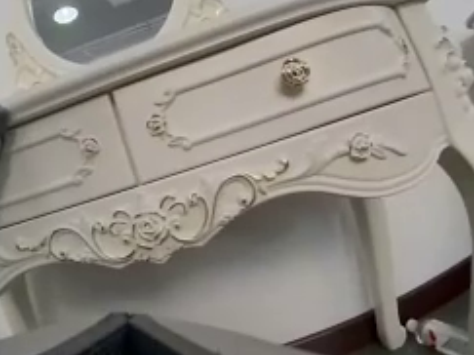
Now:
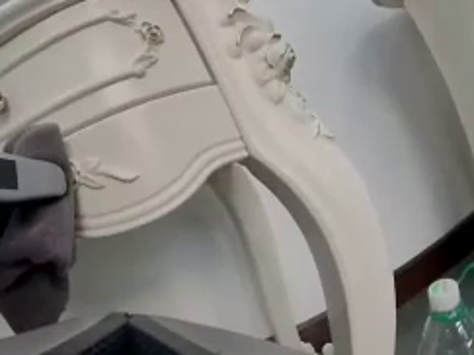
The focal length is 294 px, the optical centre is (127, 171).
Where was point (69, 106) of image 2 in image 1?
[359, 91]
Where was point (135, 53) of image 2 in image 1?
[399, 59]
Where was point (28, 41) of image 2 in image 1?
[315, 29]
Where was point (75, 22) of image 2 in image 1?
[355, 23]
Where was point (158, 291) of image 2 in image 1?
[274, 267]
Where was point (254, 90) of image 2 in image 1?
[454, 99]
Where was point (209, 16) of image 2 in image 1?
[427, 38]
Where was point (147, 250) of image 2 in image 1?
[272, 228]
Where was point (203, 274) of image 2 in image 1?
[318, 252]
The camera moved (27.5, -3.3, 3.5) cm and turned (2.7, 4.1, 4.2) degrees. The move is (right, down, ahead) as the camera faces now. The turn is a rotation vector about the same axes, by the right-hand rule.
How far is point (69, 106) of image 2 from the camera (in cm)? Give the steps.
Match in image 1: (359, 91)
Lens distortion: too large to triangulate
Estimated depth ≈ 25.3 cm
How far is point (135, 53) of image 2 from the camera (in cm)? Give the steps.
Match in image 1: (399, 59)
Lens distortion: too large to triangulate
Estimated depth ≈ 25.0 cm
